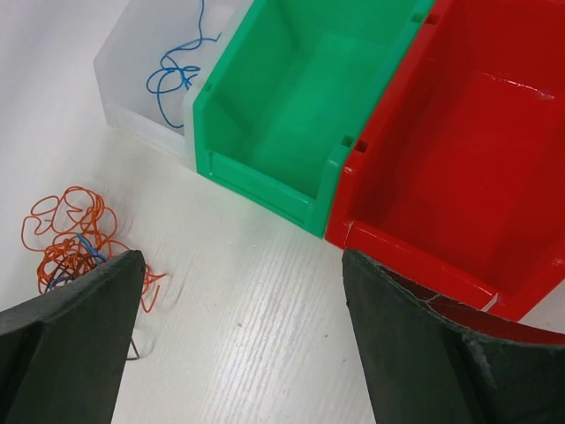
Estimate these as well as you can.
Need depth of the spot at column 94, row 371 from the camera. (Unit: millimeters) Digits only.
96

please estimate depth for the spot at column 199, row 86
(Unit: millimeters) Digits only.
277

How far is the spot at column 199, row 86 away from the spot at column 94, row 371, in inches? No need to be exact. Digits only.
9

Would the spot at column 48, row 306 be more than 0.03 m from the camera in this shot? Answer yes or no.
yes

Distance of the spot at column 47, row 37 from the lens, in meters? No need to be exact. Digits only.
0.47

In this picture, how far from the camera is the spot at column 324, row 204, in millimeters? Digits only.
255

